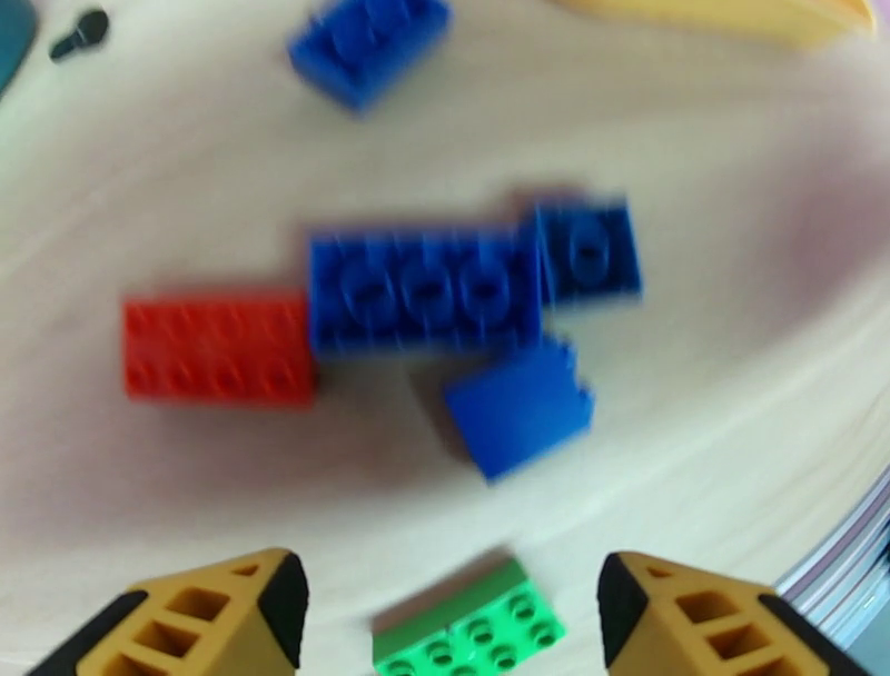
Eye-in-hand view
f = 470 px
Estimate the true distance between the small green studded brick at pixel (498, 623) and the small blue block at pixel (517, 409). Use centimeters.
7.3
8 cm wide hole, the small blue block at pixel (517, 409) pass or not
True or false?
True.
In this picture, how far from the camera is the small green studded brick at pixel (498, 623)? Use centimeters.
13.4
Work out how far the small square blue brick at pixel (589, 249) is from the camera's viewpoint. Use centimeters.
13.4
